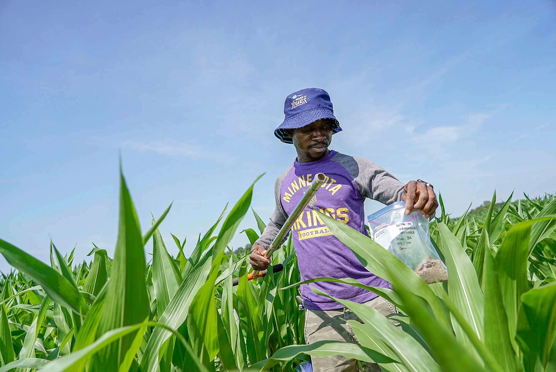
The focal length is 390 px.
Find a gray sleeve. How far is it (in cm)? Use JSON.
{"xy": [275, 215], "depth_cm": 198.0}
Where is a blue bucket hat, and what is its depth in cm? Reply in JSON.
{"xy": [305, 111], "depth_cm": 173.6}
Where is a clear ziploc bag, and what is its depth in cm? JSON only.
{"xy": [407, 240], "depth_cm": 110.8}
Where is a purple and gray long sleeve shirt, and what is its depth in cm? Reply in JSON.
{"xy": [338, 207], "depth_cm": 166.6}
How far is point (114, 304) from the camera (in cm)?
68.1
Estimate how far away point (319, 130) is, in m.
1.734
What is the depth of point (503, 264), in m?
0.765
